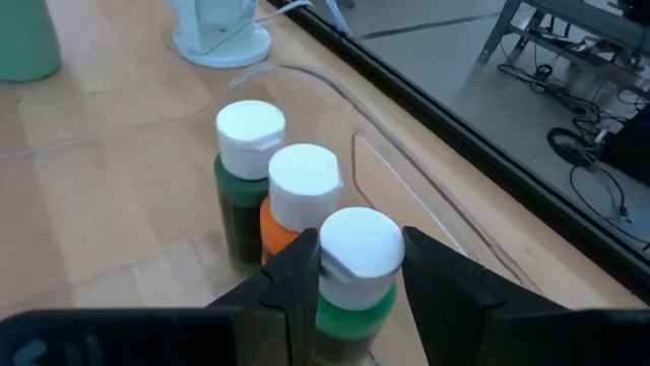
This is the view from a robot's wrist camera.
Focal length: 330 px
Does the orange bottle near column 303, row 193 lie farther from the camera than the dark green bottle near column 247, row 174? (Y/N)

N

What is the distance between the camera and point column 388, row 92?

33.7 centimetres

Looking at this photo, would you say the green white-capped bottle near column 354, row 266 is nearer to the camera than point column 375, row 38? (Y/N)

Y

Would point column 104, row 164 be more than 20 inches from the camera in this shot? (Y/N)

N

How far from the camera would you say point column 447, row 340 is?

7.3 centimetres

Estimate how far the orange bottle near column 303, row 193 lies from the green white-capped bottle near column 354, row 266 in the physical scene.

2.8 centimetres

